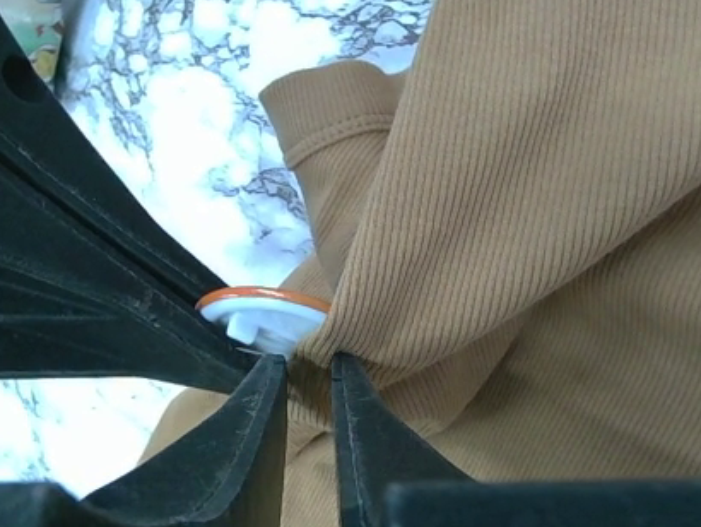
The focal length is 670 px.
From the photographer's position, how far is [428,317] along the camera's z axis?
144 mm

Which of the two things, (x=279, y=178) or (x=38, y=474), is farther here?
(x=38, y=474)

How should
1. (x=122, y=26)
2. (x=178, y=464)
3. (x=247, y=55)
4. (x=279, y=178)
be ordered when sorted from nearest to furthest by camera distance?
1. (x=178, y=464)
2. (x=279, y=178)
3. (x=247, y=55)
4. (x=122, y=26)

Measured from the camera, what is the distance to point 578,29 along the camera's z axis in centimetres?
14.0

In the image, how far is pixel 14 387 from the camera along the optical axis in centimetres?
48.2

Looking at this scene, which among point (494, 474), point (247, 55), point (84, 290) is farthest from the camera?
point (247, 55)

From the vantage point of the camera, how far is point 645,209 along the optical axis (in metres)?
0.139

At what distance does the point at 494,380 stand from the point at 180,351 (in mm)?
86

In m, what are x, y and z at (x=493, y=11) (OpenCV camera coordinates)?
(0.030, -0.053, 0.143)

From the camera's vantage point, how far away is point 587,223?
141mm

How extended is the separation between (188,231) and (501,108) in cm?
21.1

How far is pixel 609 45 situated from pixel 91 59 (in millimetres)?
380

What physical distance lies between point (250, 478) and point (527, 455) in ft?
0.356

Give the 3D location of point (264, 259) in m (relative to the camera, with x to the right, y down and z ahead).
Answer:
(-0.035, -0.002, 0.275)

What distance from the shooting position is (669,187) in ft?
0.448

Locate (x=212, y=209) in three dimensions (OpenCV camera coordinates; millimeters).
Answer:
(-63, -25, 307)

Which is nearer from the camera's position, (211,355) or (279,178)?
(211,355)

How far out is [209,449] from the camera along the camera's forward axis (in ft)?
0.298

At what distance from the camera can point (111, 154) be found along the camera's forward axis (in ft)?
1.296

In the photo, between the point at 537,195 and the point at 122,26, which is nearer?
the point at 537,195

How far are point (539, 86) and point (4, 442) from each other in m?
0.486

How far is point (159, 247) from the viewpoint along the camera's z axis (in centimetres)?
14.2

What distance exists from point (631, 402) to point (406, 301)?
2.38 inches
